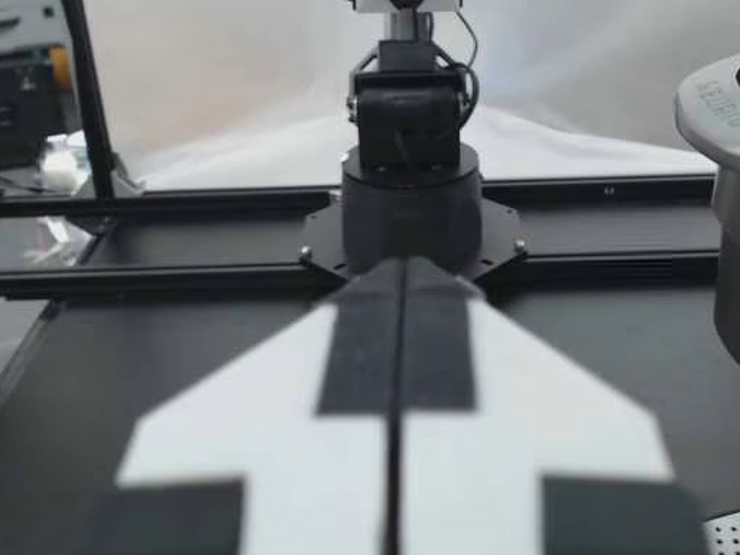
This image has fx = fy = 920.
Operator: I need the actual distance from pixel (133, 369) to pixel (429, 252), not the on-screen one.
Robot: Somewhere around 26.0 centimetres.
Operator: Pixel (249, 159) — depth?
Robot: Roughly 100.1 centimetres from the viewpoint.
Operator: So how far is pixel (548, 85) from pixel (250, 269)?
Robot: roughly 40.4 centimetres
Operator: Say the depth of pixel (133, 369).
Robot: About 71.1 centimetres from the camera.
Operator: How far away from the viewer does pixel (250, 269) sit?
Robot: 83.0 centimetres or so.
